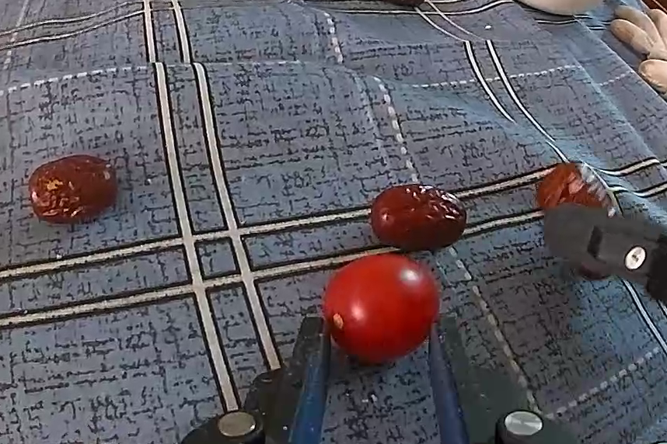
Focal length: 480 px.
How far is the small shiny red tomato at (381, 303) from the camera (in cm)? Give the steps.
Real size ≈ 2.6 cm
Edges: (359, 259), (406, 353)
Size in pixels = sqrt((406 - 359)^2 + (353 - 259)^2) = 105 px
Depth = focal length * real size / size in pixels = 480 * 2.6 / 105 = 11.9 cm
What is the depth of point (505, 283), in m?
0.16
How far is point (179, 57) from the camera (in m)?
0.18
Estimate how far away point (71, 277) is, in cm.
11.6
